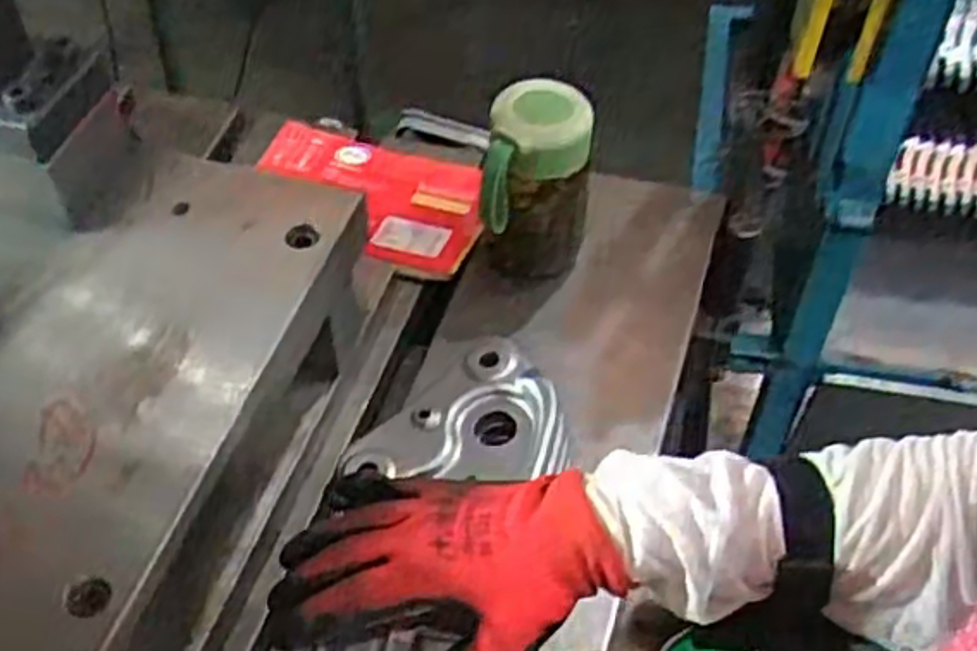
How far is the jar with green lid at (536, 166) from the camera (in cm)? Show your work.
Edges: (544, 77), (526, 280)
Actual size ≈ 13.6 cm
Size in pixels = sqrt((544 - 526)^2 + (280 - 77)^2) = 204 px
Focal length ≈ 1010 px
Distance = focal length * actual size / size in pixels = 1010 * 13.6 / 204 = 67.3 cm
